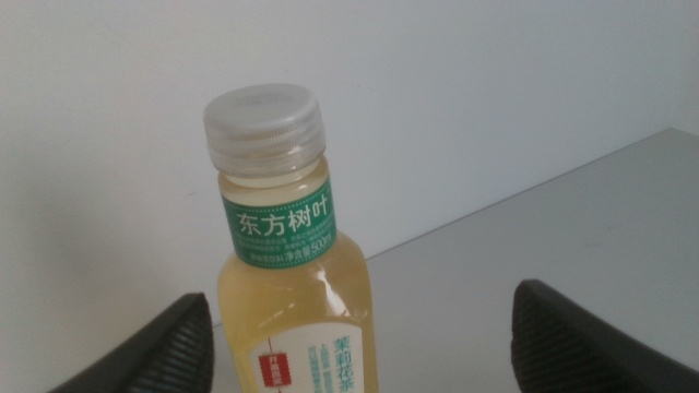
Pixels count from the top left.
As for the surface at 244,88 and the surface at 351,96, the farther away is the surface at 351,96.
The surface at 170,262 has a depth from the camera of 34.1cm.
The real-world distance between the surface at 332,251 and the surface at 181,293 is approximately 20.2cm.
